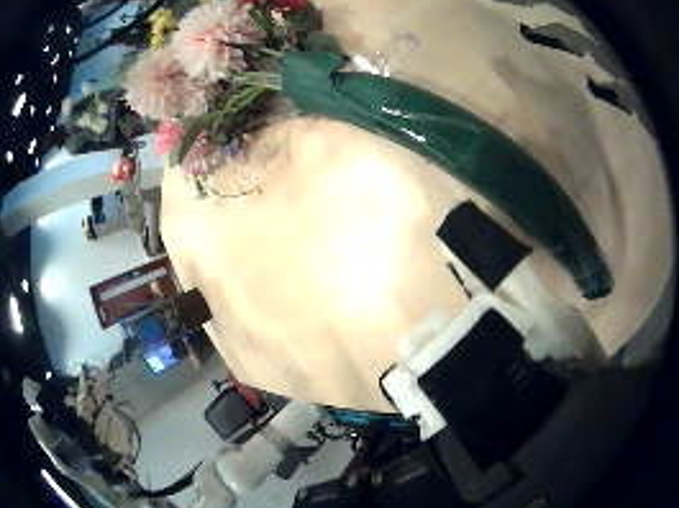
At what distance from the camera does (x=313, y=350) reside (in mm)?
275

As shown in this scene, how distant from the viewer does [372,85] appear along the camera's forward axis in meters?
0.09

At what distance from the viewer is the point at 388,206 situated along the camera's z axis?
15.6 cm

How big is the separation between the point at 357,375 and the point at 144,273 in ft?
16.28

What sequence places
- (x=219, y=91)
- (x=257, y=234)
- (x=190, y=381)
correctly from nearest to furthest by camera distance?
(x=219, y=91) → (x=257, y=234) → (x=190, y=381)

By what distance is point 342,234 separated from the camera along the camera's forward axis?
0.19 m

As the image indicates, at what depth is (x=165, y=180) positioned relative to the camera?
43.3cm

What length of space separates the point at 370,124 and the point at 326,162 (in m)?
0.08

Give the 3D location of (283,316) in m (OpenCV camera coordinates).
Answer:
(-0.087, 0.099, 0.287)

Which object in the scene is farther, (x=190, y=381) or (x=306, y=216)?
(x=190, y=381)

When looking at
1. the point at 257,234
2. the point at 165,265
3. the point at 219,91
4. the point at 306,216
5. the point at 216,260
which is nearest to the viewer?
the point at 219,91

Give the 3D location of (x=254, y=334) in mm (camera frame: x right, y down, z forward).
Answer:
(-179, 175, 372)

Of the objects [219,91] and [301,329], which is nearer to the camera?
[219,91]

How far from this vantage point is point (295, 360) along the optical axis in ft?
1.04

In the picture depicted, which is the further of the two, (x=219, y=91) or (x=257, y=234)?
(x=257, y=234)

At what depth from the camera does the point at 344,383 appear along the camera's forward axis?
26.5cm

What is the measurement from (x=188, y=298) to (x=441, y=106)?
666 millimetres

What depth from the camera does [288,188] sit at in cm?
20.2

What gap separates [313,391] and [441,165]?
403 millimetres

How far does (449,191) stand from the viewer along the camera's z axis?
0.420ft

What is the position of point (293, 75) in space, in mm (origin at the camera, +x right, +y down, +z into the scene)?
(-28, -119, 96)

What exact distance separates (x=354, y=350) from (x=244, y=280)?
22.1cm

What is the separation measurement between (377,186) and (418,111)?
0.241 ft
